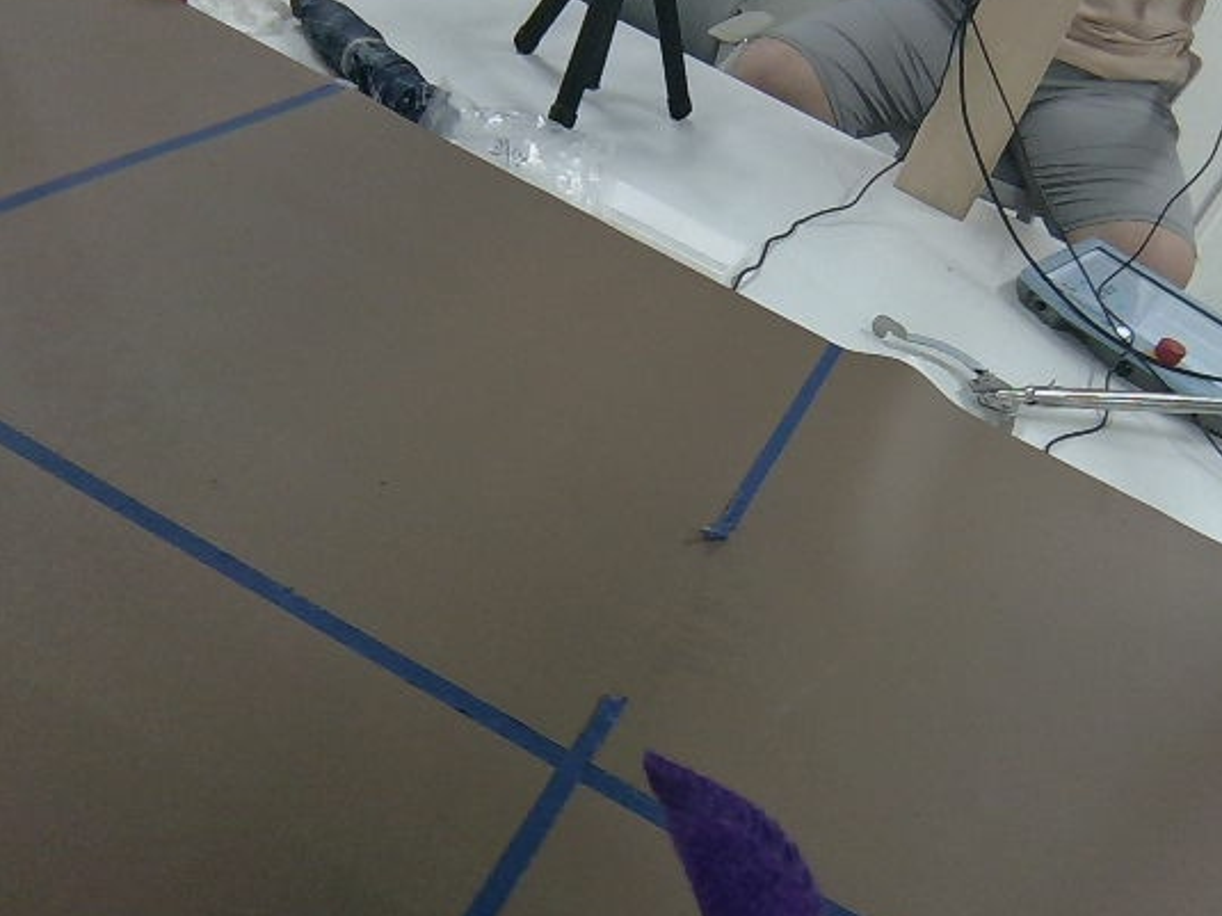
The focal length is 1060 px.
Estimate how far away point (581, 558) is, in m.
0.501
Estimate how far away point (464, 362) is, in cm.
57.9
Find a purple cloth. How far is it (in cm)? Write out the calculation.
Position in the image: (761, 901)
Edge pixels: (699, 909), (808, 868)
Size in the image = √((808 − 699)² + (909 − 868)²) = 116 px
Real size ≈ 1.9 cm
Distance = focal length × real size ÷ size in the image = 1060 × 1.9 ÷ 116 = 17.4 cm
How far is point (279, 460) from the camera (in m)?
0.483
